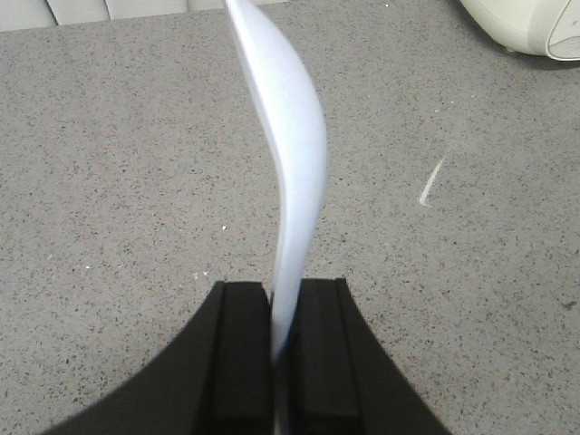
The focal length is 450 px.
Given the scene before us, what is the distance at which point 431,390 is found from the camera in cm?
33.2

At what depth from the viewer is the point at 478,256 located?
391mm

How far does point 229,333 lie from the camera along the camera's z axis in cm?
9.1

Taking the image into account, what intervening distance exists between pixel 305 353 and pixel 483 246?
0.359 metres

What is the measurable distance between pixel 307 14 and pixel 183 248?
1.138 feet

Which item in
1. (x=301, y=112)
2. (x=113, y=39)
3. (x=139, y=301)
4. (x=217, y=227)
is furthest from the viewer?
(x=113, y=39)

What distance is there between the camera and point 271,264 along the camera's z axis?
379 millimetres

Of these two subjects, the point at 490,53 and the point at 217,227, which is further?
the point at 490,53

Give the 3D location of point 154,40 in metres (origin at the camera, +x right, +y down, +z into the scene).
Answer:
(-0.143, -0.185, 0.527)

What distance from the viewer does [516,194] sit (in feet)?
1.399

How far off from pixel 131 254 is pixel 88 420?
332mm

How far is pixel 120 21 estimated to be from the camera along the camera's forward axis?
542 millimetres

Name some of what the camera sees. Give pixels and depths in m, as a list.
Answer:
- spoon (292, 163): 0.096 m
- desk (110, 163): 0.430 m

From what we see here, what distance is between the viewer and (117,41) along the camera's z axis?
0.523 metres

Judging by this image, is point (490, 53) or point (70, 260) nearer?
point (70, 260)

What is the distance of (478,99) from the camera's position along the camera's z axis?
0.491 meters

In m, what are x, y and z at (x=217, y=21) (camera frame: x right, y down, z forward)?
(-0.073, -0.217, 0.550)
